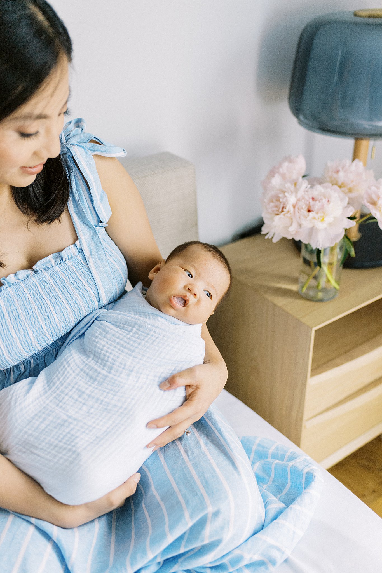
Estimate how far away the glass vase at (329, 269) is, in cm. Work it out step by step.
Edge pixels: (323, 248), (323, 301)
True size ≈ 13.3 cm
Apparent size = 301 − 248 = 53 px
Focal length ≈ 490 px
Distance from the camera = focal length × true size / apparent size = 490 × 13.3 / 53 = 123.0 cm
